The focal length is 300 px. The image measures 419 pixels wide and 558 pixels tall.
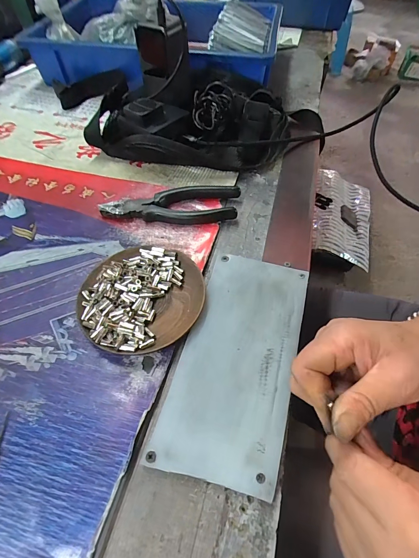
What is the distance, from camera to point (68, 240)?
13.66 inches

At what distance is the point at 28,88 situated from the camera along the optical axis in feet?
1.80

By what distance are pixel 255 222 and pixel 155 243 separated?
0.12 metres

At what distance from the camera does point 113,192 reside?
39.3cm

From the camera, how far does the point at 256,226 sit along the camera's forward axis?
0.36 metres

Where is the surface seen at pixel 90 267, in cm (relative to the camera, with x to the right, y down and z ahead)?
(-12.6, -1.2, 32.1)

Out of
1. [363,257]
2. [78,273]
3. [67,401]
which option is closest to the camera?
[67,401]

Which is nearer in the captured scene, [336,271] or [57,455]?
[57,455]

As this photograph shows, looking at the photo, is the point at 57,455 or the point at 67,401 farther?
the point at 67,401

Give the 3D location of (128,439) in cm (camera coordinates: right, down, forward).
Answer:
(-6.1, 12.0, 22.7)

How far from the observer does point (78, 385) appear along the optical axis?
0.25 m

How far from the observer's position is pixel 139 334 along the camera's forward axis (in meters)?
0.26

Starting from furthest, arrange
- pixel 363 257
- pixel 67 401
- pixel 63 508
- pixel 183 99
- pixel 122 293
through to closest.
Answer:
pixel 363 257 → pixel 183 99 → pixel 122 293 → pixel 67 401 → pixel 63 508

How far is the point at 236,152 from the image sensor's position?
0.43 m

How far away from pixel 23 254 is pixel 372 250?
1169 millimetres

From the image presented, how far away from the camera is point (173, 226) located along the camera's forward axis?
356 millimetres

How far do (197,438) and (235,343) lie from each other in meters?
0.08

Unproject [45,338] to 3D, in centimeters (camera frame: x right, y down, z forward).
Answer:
(-15.0, 5.5, 27.8)

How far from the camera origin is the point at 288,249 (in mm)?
332

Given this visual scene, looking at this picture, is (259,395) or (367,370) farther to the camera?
(259,395)

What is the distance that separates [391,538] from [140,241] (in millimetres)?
310

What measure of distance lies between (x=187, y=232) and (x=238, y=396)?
7.52 inches

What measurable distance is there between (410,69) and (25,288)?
2618mm
